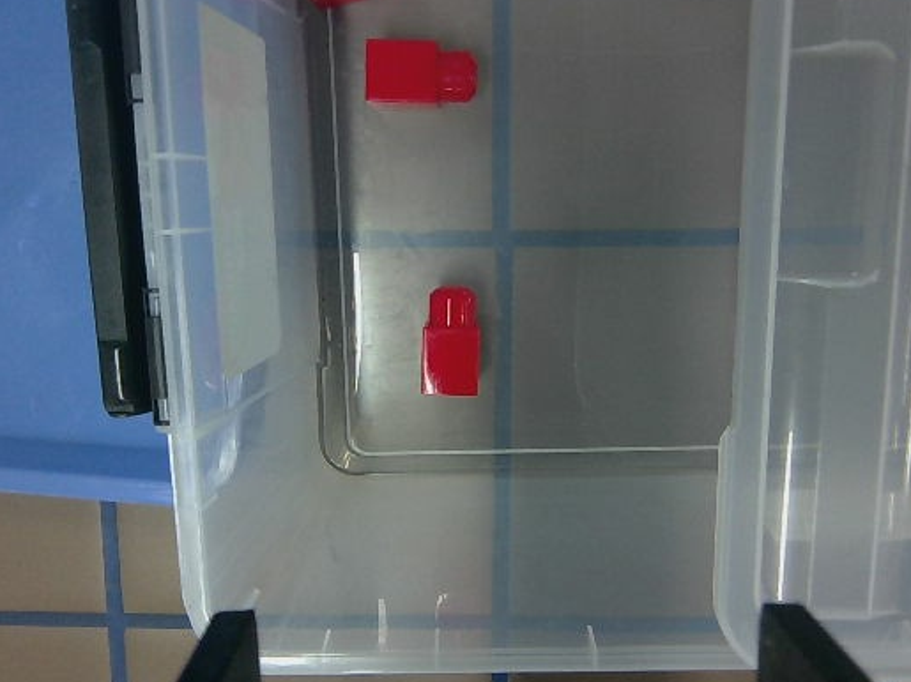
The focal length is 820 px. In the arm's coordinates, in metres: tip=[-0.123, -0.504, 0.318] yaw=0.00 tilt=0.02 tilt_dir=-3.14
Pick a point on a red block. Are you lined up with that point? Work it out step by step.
Red block: pixel (453, 340)
Where the gripper would land: (478, 376)
Offset right in the picture ≈ -0.013 m
Offset up in the picture ≈ 0.020 m
Picture right, in the arm's axes = (cos(yaw), sin(yaw)) = (cos(0.00), sin(0.00)) = (1.000, 0.000)
Picture up, in the arm's axes = (-sin(yaw), cos(yaw)) = (0.000, 1.000)
Move = offset right × picture right + offset up × picture up = -0.013 × (1.000, 0.000) + 0.020 × (0.000, 1.000) = (-0.013, 0.020) m
Goal = tip + move = (-0.123, -0.504) + (-0.013, 0.020) = (-0.136, -0.484) m
Distance to move = √((-0.013)² + 0.020²) = 0.024 m
Lined up (within 0.02 m)? 0.024 ≥ 0.02, so no
